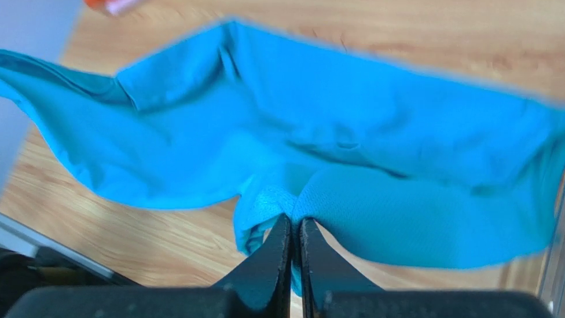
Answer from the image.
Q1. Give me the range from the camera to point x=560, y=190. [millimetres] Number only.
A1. 321

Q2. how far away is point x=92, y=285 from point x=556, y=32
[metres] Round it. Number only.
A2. 0.61

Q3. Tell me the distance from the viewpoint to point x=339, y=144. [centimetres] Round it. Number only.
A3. 40

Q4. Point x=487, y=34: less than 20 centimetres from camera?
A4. No

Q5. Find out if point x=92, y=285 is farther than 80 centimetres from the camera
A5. No

